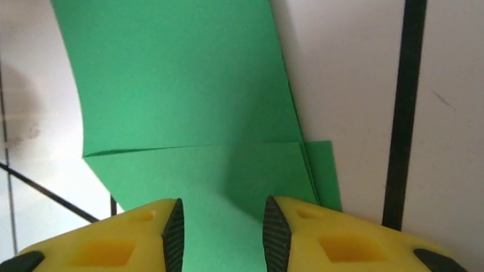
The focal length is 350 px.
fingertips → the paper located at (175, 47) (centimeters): 5.1
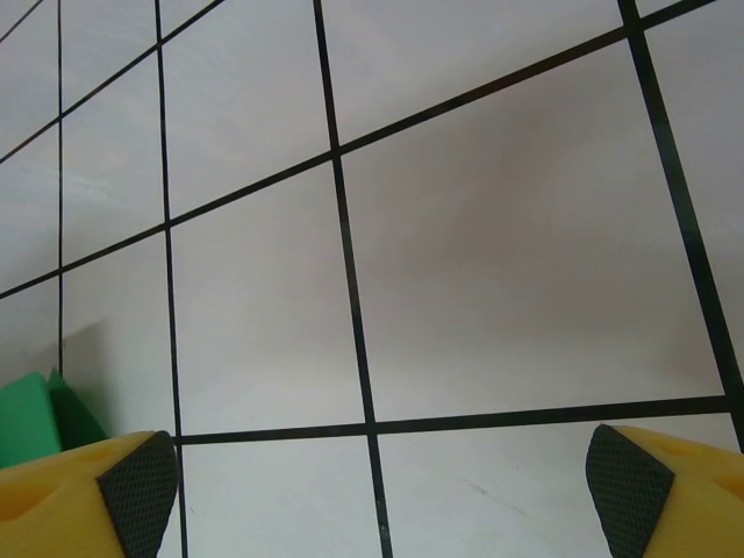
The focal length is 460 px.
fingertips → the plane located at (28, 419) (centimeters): 22.3
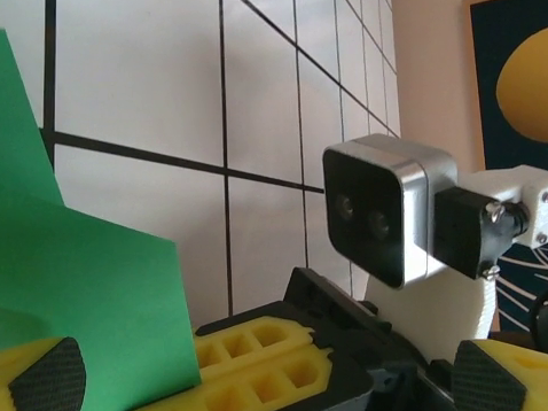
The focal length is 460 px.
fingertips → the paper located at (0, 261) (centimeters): 6.2
